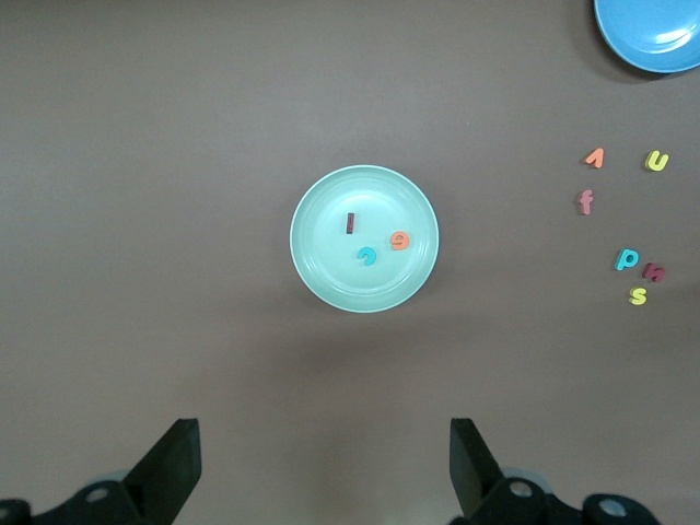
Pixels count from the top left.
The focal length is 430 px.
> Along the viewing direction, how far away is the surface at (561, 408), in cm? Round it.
Around 63 centimetres.
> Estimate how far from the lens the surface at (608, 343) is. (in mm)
Around 617 millimetres.
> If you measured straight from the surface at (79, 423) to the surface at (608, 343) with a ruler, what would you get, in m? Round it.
Around 0.80 metres.
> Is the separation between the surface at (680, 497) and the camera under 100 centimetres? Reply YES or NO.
YES.
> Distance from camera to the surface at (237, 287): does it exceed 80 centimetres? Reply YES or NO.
NO.
